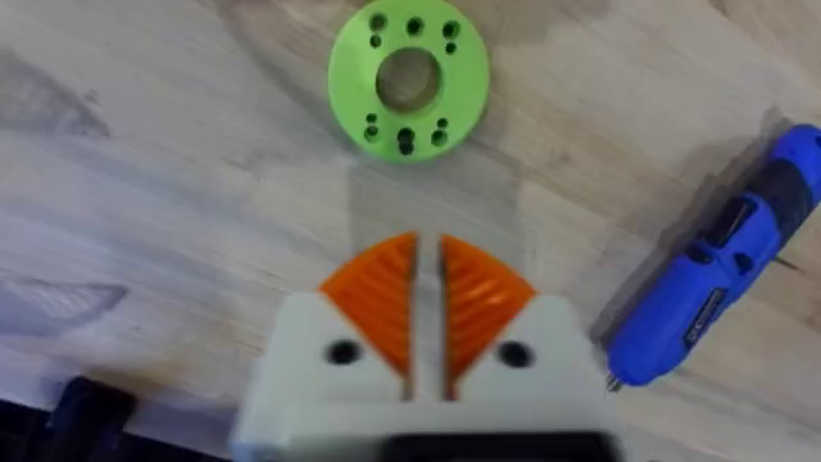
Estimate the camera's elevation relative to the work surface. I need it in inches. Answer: 11.0 inches
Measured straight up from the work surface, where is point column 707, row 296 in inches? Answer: 1.6 inches
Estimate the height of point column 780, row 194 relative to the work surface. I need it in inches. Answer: 1.3 inches
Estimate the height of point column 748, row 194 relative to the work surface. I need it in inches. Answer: 0.9 inches
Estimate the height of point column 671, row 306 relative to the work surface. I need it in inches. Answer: 1.3 inches
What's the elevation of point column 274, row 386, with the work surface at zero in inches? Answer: 8.1 inches
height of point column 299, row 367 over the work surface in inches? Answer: 7.8 inches
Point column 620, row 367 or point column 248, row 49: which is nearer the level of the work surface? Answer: point column 248, row 49
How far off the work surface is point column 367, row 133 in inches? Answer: 0.6 inches
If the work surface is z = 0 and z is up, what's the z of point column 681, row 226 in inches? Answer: 0.0 inches
